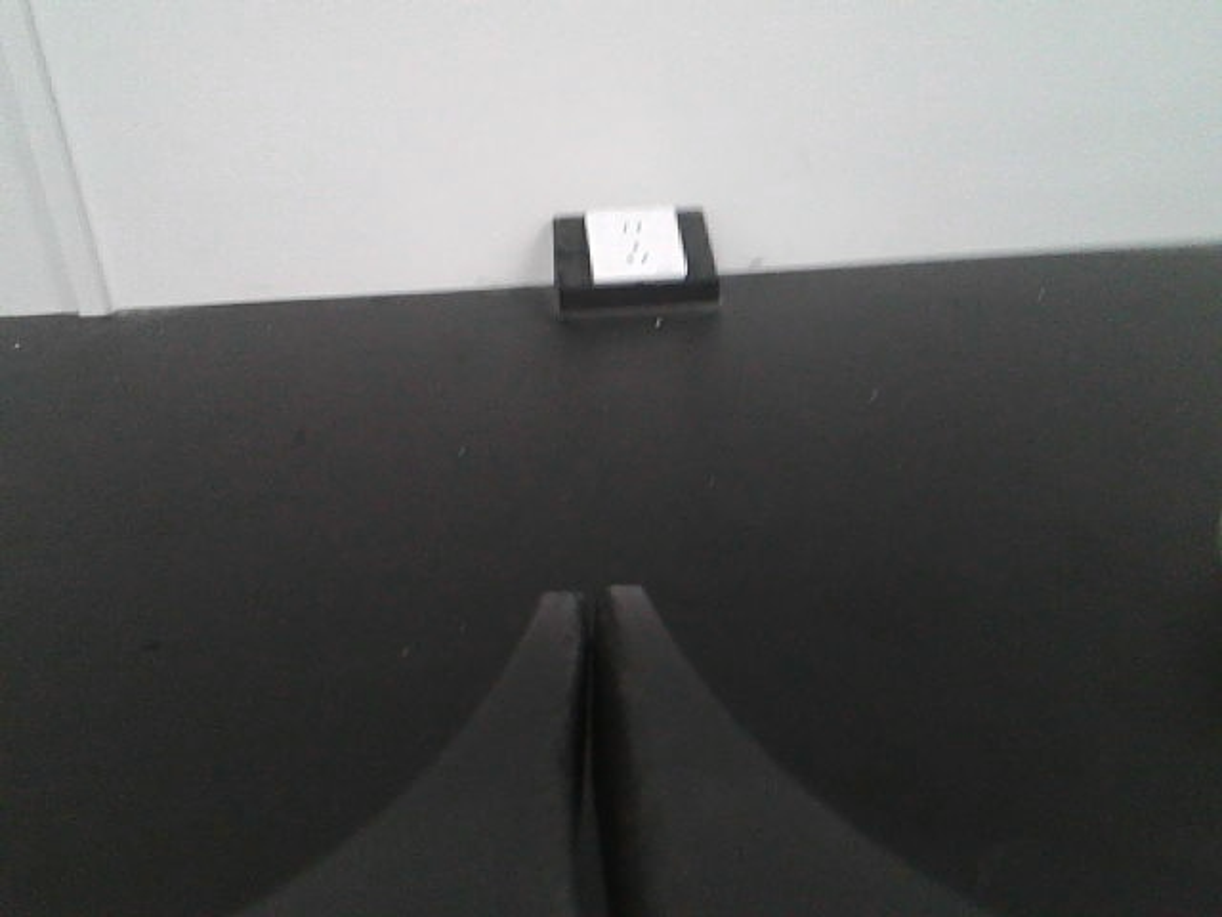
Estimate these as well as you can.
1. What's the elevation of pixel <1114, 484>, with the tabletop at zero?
roughly 0.0in
